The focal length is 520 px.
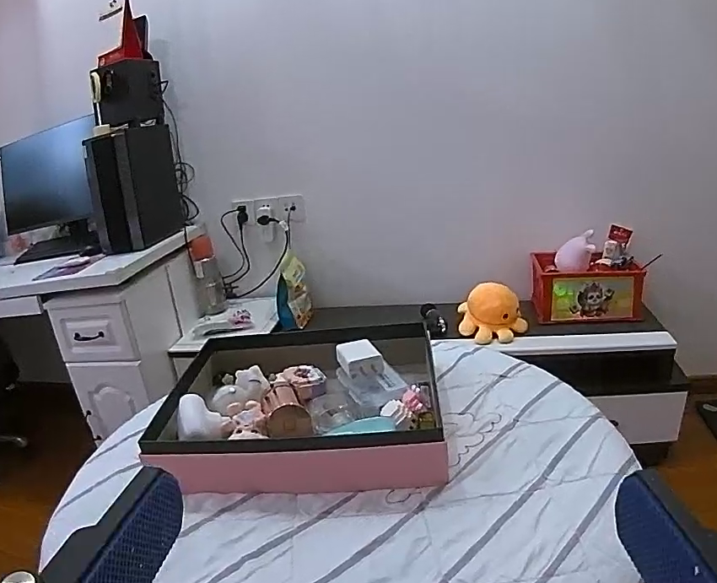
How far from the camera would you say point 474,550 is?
1.129ft

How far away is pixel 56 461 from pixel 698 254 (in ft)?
8.087

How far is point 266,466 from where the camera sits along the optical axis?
16.91 inches

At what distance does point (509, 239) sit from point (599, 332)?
431 millimetres

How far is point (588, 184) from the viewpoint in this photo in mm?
1520

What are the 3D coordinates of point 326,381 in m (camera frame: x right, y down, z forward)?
(-0.040, 0.109, 0.623)

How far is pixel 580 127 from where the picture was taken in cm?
147.0

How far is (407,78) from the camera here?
151.2 centimetres

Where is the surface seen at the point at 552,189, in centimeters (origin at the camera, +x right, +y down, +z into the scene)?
(60.9, -33.0, 154.6)

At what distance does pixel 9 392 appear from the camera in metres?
1.686

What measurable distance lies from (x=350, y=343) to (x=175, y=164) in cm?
130.7

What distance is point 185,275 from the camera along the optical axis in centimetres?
162.2

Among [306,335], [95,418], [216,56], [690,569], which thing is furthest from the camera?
[216,56]

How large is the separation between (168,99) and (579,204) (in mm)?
1421

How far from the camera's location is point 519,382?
0.567 m

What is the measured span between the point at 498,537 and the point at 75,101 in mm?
2015

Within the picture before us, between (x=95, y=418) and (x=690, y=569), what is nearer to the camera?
(x=690, y=569)

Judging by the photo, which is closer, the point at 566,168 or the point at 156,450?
the point at 156,450

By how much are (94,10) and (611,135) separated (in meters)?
1.881

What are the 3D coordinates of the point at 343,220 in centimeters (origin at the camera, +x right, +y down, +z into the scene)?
(-4.9, -23.0, 168.6)

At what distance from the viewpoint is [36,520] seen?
1361 mm

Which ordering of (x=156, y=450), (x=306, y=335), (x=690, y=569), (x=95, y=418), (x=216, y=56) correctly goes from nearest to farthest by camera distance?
(x=690, y=569), (x=156, y=450), (x=306, y=335), (x=95, y=418), (x=216, y=56)

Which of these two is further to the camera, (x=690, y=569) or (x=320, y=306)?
(x=320, y=306)
